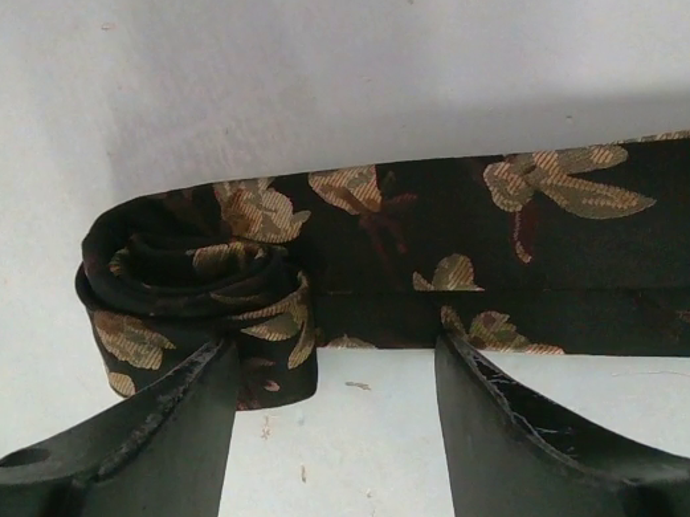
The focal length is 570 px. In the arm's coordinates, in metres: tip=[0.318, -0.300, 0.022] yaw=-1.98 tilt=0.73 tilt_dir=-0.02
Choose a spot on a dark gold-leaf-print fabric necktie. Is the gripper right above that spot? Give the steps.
Dark gold-leaf-print fabric necktie: pixel (601, 244)
Spot straight below the gripper: (339, 341)
Gap right in the picture: about 0.061 m
Gap up in the picture: about 0.031 m
Picture right, in the arm's axes = (cos(yaw), sin(yaw)) = (cos(-1.98), sin(-1.98)) = (-0.398, -0.917)
Picture up, in the arm's axes = (-sin(yaw), cos(yaw)) = (0.917, -0.398)
Move = gap right * picture right + gap up * picture up = 0.061 * (-0.398, -0.917) + 0.031 * (0.917, -0.398) = (0.004, -0.068) m
Target = tip + move = (0.318, -0.300) + (0.004, -0.068) = (0.322, -0.368) m
Length of the move = sqrt(0.004^2 + (-0.068)^2) = 0.068 m
Lined up (within 0.02 m)? 0.068 >= 0.02, so no
